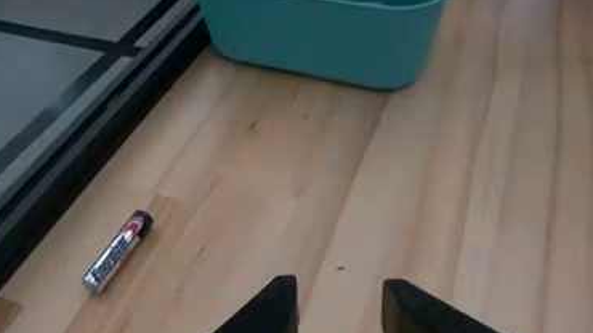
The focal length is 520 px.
The camera is separated from the spot at (385, 15) by 271 millimeters.
The nearer to the camera, of the spot at (10, 45) and the spot at (388, 242), is the spot at (388, 242).
In camera coordinates, the spot at (72, 255) has a depth of 238 millimeters.
In this image, the depth of the spot at (225, 192) is roughly 262 millimeters.
